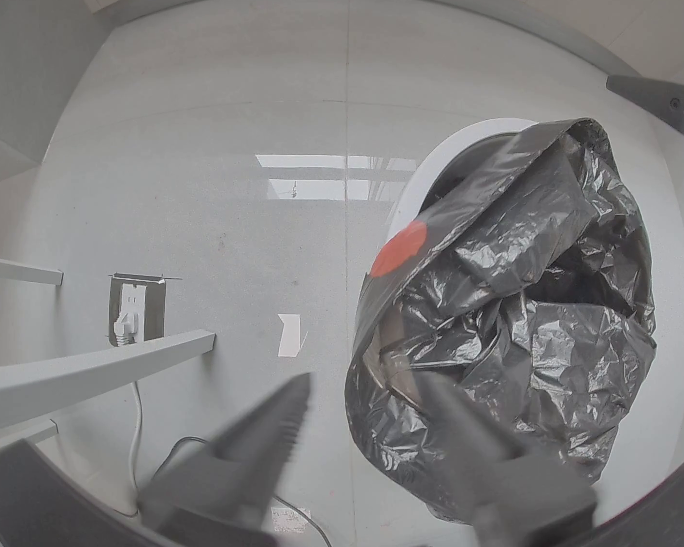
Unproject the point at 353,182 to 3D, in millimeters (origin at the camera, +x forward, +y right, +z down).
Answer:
(372, 16, -140)

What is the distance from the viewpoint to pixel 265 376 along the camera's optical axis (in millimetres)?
341

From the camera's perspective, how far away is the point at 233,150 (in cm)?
37.2

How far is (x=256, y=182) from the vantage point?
368mm

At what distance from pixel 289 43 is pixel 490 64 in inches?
18.67

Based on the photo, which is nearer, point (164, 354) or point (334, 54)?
point (164, 354)

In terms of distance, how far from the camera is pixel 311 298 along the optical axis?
0.354m

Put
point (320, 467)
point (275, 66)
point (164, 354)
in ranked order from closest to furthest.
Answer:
point (164, 354) < point (320, 467) < point (275, 66)

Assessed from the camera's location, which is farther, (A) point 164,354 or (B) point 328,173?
(B) point 328,173

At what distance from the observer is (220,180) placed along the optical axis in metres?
0.367

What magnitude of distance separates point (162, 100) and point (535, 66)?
0.929 metres

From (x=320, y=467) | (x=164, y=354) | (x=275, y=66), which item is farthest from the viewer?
(x=275, y=66)

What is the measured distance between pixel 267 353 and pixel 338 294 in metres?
0.131

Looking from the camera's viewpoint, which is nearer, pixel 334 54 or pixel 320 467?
pixel 320 467

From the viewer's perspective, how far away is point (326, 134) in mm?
379

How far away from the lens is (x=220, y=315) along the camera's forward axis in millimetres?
348

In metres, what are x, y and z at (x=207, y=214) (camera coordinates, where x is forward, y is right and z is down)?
(0.361, -0.212, -0.088)

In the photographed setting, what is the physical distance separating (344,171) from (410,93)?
0.220 meters

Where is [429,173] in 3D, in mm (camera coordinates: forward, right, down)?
(112, 43, -49)

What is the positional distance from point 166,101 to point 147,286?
366 millimetres

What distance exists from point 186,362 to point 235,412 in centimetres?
10.4

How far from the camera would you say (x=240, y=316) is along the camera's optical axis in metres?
0.349

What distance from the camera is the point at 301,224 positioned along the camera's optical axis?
0.364 m
